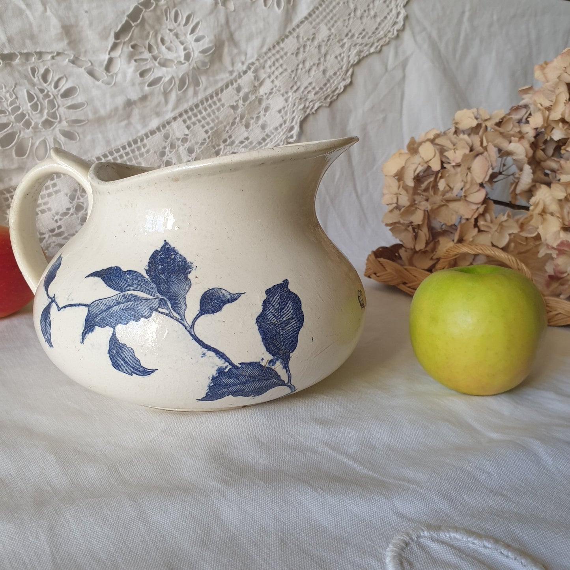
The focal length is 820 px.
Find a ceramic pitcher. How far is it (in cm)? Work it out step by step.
Pixel: (193, 280)
Opposite edges: (21, 271), (361, 285)
Apparent size = sqrt((361 - 21)^2 + (285 - 271)^2) = 340 px
Actual size: about 17.7 cm
Depth = focal length * actual size / apparent size = 820 * 17.7 / 340 = 42.7 cm
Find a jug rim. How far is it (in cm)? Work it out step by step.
Pixel: (220, 161)
Opposite edges: (88, 177), (357, 141)
Apparent size = sqrt((357 - 88)^2 + (177 - 141)^2) = 271 px
Actual size: about 13.6 cm
Depth = focal length * actual size / apparent size = 820 * 13.6 / 271 = 41.2 cm
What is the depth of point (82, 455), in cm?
43.0
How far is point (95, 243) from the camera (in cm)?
44.6
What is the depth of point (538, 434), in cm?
44.8
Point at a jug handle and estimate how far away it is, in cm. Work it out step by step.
Pixel: (28, 210)
Opposite edges: (20, 270), (62, 150)
Apparent size = sqrt((62 - 20)^2 + (270 - 150)^2) = 127 px
Actual size: about 7.8 cm
Depth = focal length * actual size / apparent size = 820 * 7.8 / 127 = 50.4 cm
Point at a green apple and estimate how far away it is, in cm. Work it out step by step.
Pixel: (477, 327)
Opposite edges: (410, 324), (544, 330)
Apparent size = sqrt((544 - 410)^2 + (330 - 324)^2) = 134 px
Actual size: about 7.7 cm
Depth = focal length * actual size / apparent size = 820 * 7.7 / 134 = 47.1 cm
